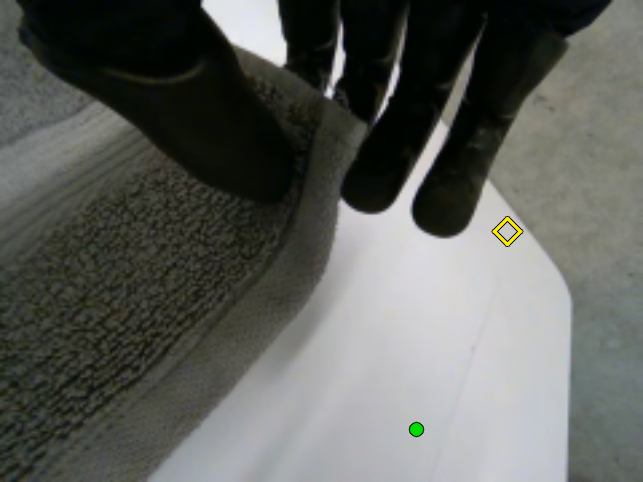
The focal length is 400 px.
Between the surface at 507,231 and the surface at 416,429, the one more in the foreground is the surface at 416,429.
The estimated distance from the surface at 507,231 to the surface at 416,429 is 333 mm.
